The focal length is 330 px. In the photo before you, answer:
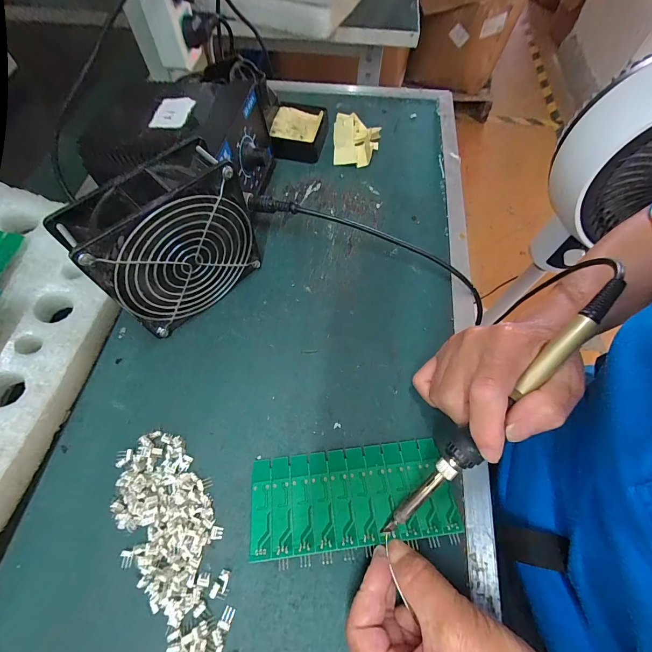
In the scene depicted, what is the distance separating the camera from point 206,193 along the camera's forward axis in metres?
0.227

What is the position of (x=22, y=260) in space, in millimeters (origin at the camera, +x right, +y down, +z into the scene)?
(-250, -54, 274)

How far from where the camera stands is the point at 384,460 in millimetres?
248

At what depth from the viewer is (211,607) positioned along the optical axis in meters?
0.213

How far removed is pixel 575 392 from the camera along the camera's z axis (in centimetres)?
19.6

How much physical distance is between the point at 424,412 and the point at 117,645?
25.5cm

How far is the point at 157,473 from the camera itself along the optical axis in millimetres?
244

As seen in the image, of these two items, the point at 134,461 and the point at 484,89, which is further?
the point at 484,89

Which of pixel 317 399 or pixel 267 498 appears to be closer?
pixel 267 498

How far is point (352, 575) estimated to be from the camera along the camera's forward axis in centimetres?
22.2

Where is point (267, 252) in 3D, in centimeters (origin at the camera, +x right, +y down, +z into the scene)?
(-6.0, -7.5, 33.9)

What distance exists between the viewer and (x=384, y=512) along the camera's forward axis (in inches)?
8.88

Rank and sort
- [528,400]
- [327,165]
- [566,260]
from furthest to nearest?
[566,260] > [327,165] > [528,400]

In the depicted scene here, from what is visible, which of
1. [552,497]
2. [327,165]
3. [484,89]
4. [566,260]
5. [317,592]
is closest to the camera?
[317,592]

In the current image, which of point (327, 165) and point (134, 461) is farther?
point (327, 165)

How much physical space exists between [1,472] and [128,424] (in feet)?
0.242

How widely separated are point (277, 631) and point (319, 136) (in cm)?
46.1

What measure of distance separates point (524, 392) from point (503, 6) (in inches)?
73.58

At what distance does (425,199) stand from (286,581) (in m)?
0.369

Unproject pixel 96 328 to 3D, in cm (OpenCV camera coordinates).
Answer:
(-18.9, 0.2, 27.4)

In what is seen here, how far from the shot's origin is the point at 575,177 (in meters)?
0.491

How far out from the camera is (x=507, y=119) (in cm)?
165.1

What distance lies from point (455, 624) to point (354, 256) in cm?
28.0
